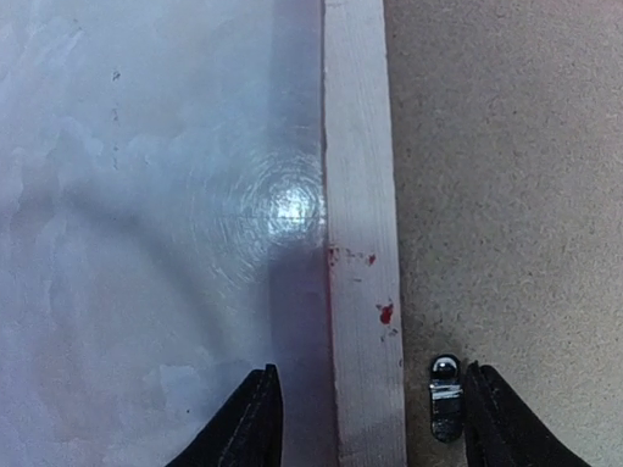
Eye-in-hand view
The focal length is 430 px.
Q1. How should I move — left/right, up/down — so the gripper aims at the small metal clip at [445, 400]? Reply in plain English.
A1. 2 cm to the right and 1 cm down.

